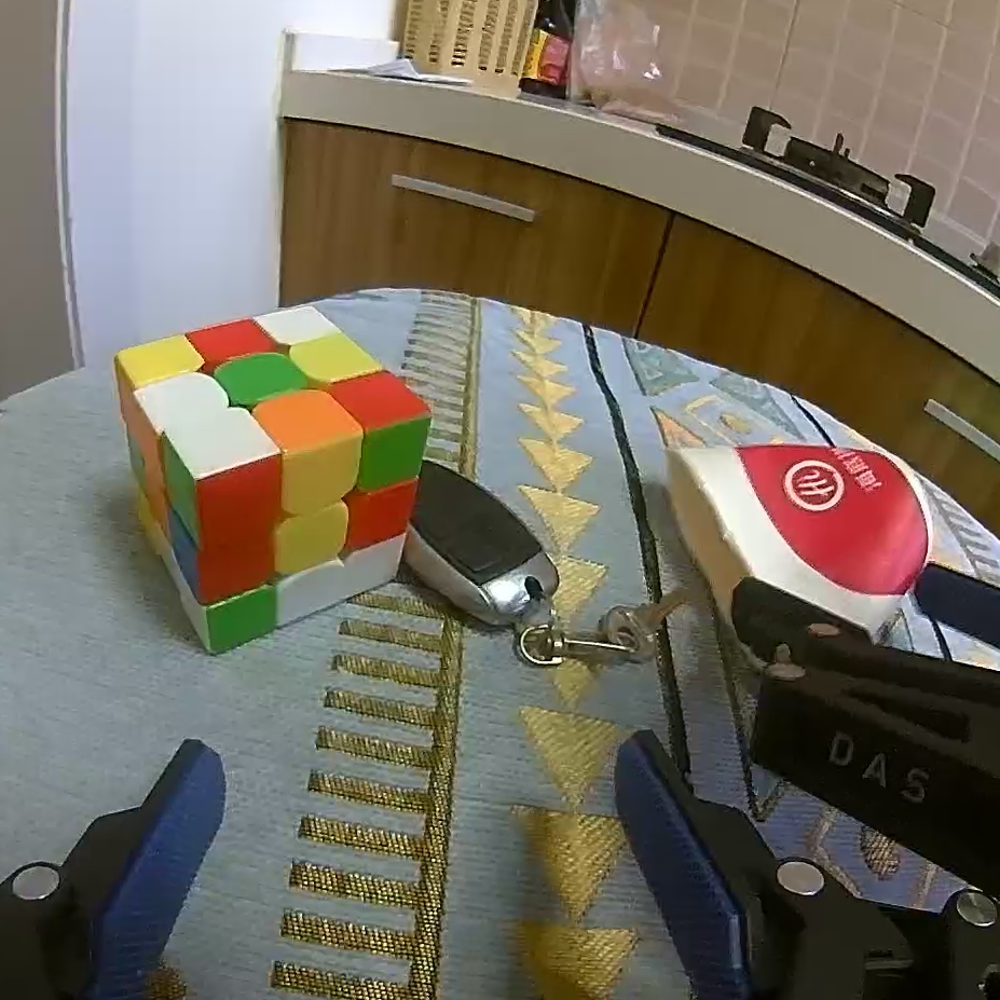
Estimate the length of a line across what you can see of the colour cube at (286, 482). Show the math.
Real size ≈ 7.4 cm
Edges: (247, 319), (318, 610)
Size in pixels = √((318 − 247)² + (610 − 319)²) = 300 px
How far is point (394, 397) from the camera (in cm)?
14.1
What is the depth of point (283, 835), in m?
0.13
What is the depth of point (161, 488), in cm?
13.8
